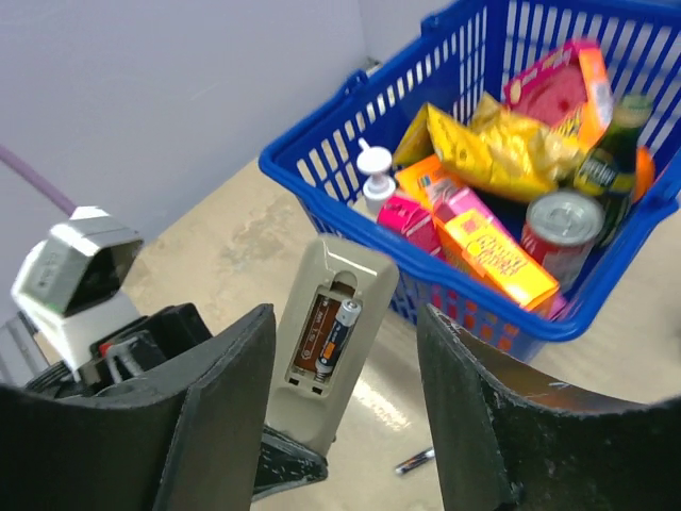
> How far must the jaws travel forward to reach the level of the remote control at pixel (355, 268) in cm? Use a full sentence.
Along the tool axis, the remote control at pixel (355, 268) sits beyond the tool tip by 4.5 centimetres.
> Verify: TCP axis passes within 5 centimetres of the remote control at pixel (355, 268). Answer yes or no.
yes
